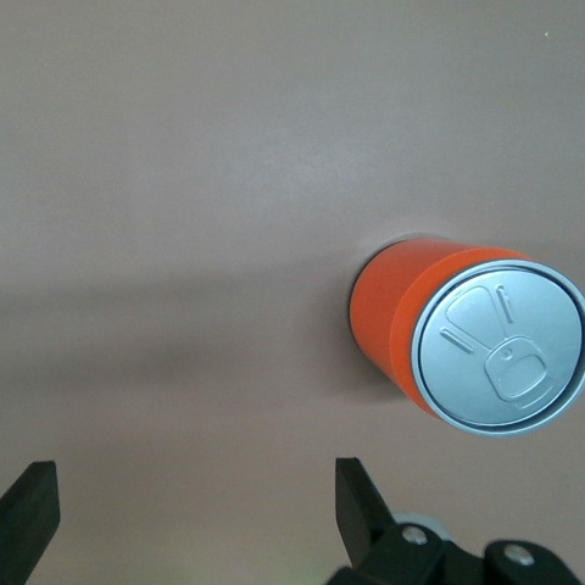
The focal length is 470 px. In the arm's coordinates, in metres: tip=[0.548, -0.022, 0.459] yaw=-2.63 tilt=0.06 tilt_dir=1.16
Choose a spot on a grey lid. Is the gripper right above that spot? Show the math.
Grey lid: pixel (506, 335)
Where the gripper would land: (233, 286)
Error right in the image ≈ 0.252 m
Error up in the image ≈ -0.019 m
Image right, in the arm's axes = (cos(yaw), sin(yaw)) = (cos(-2.63), sin(-2.63)) = (-0.872, -0.490)
Image up, in the arm's axes = (-sin(yaw), cos(yaw)) = (0.490, -0.872)
Move = error right * image right + error up * image up = 0.252 * (-0.872, -0.490) + (-0.019) * (0.490, -0.872) = (-0.229, -0.107) m
Goal = tip + move = (0.548, -0.022) + (-0.229, -0.107) = (0.319, -0.129) m
Distance to move = sqrt((-0.229)^2 + (-0.107)^2) = 0.253 m
Lined up (within 0.02 m)? 0.253 >= 0.02, so no
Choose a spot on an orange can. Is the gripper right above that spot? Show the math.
Orange can: pixel (478, 329)
Where the gripper would land: (233, 286)
Error right in the image ≈ 0.226 m
Error up in the image ≈ -0.014 m
Image right, in the arm's axes = (cos(yaw), sin(yaw)) = (cos(-2.63), sin(-2.63)) = (-0.872, -0.490)
Image up, in the arm's axes = (-sin(yaw), cos(yaw)) = (0.490, -0.872)
Move = error right * image right + error up * image up = 0.226 * (-0.872, -0.490) + (-0.014) * (0.490, -0.872) = (-0.204, -0.099) m
Goal = tip + move = (0.548, -0.022) + (-0.204, -0.099) = (0.344, -0.121) m
Distance to move = sqrt((-0.204)^2 + (-0.099)^2) = 0.227 m
Lined up (within 0.02 m)? 0.227 >= 0.02, so no
